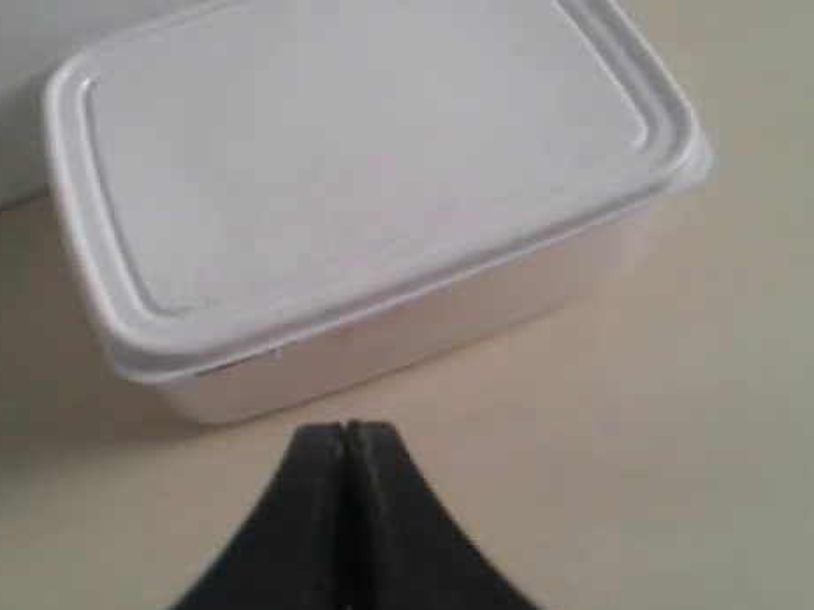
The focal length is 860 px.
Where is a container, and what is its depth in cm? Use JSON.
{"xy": [375, 137], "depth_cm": 25.6}
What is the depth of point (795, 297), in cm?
28.4
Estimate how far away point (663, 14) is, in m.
0.356
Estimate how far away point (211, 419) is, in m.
0.269
